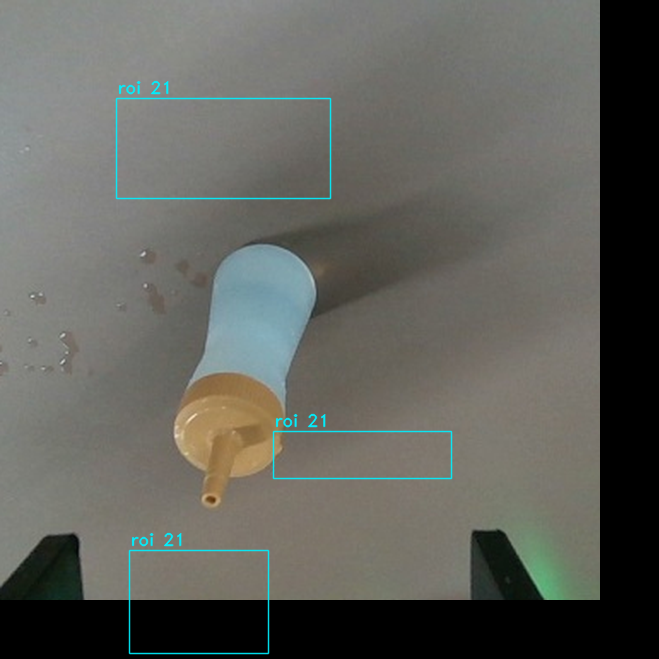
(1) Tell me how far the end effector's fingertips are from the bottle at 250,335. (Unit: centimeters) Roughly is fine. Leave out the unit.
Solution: 22
